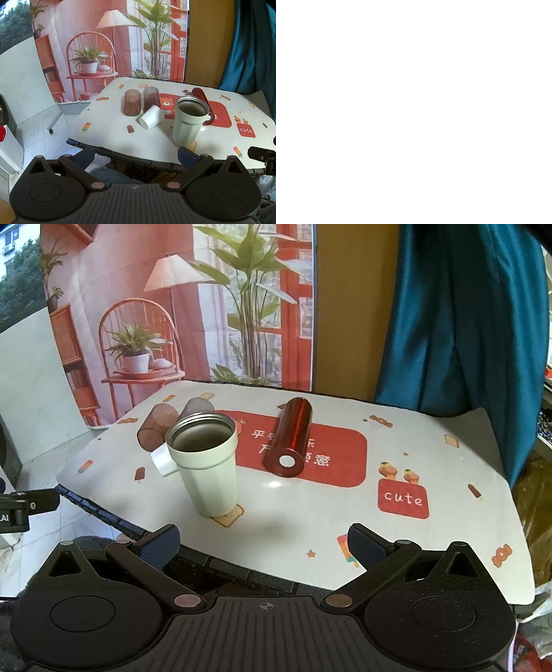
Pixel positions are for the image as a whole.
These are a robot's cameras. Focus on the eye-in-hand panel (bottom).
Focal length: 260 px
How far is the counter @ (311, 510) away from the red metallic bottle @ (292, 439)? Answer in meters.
0.122 m
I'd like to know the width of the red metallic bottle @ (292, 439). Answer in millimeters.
62 mm
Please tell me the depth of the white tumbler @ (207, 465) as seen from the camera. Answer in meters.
0.299 m
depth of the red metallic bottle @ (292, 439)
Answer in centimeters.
42.8 cm
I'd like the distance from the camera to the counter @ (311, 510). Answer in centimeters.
38.2 cm
